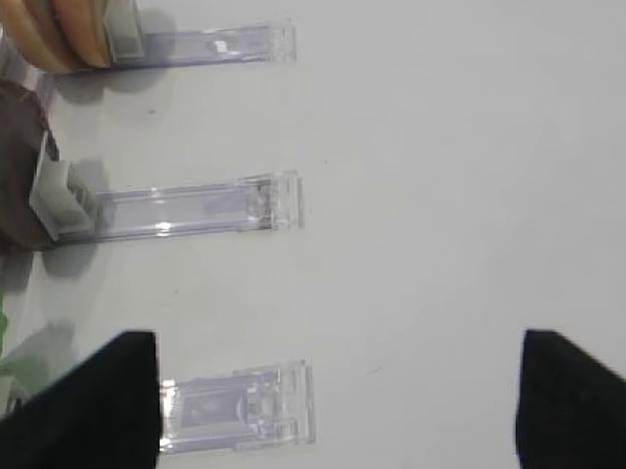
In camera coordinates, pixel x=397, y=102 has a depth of 45.3 cm.
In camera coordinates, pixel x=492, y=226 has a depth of 38.6 cm.
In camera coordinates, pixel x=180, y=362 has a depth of 34.8 cm.
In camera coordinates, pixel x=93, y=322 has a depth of 36.6 cm.
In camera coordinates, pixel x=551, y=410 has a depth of 10.4 cm.
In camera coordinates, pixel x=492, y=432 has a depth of 31.5 cm.
